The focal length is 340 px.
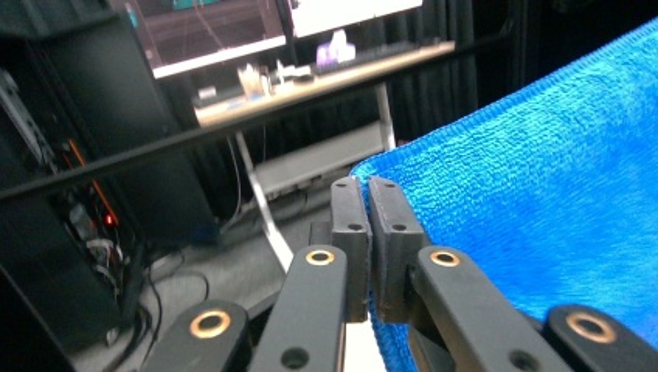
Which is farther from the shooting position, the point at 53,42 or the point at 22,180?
the point at 53,42

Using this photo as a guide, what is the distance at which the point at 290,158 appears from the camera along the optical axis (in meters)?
1.66

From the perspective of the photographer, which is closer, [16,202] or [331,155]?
[16,202]

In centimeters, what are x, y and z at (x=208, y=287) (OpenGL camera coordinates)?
(-53.5, -44.9, -149.1)

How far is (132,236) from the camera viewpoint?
1.70m

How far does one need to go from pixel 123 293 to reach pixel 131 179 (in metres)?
0.51

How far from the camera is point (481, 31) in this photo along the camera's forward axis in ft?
4.17

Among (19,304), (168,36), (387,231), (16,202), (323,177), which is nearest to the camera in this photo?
(387,231)

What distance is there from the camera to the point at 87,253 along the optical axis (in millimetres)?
1409

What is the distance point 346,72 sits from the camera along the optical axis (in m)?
1.28

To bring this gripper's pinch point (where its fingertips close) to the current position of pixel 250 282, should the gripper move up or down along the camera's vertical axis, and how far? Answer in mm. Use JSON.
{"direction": "down", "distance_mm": 413}

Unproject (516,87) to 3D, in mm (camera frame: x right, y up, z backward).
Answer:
(742, 394, -1332)

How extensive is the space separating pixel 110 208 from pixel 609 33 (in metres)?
2.15

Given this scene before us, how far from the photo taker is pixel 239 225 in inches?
74.79

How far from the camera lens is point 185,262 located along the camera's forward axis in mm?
1705

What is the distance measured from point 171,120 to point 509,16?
4.298ft

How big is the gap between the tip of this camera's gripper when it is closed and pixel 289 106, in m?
0.90

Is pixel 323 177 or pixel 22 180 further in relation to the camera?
pixel 323 177

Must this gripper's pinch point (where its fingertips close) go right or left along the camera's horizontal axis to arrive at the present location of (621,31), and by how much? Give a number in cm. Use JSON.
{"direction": "right", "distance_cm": 92.4}

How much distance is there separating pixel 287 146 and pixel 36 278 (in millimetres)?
1269

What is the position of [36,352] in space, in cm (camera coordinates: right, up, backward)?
(-86.4, -49.1, -98.9)

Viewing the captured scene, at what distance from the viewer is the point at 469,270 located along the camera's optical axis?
66 mm

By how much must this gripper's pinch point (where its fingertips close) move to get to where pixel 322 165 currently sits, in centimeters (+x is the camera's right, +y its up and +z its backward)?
(-4.8, 11.8, -162.8)

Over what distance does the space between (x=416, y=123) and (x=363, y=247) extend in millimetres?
2438

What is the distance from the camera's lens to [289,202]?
2018 millimetres

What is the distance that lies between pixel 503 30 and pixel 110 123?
1.64 metres

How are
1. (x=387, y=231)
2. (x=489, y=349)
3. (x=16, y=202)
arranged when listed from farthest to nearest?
(x=16, y=202), (x=387, y=231), (x=489, y=349)
